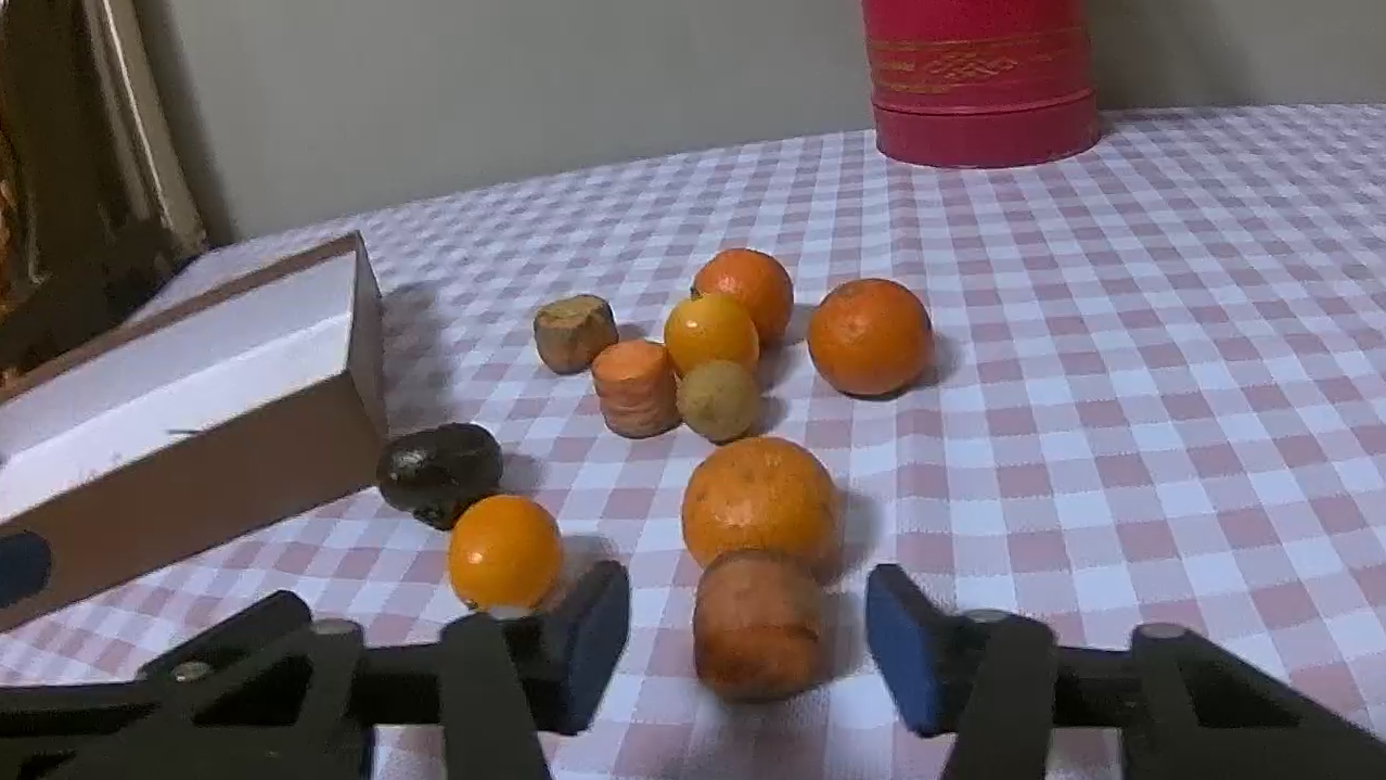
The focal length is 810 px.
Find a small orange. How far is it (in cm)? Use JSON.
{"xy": [753, 277], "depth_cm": 29.6}
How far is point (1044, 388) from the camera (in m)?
0.255
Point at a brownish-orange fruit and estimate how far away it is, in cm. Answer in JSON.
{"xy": [758, 493], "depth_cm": 18.9}
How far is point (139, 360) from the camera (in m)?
0.385
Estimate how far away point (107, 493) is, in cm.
22.7
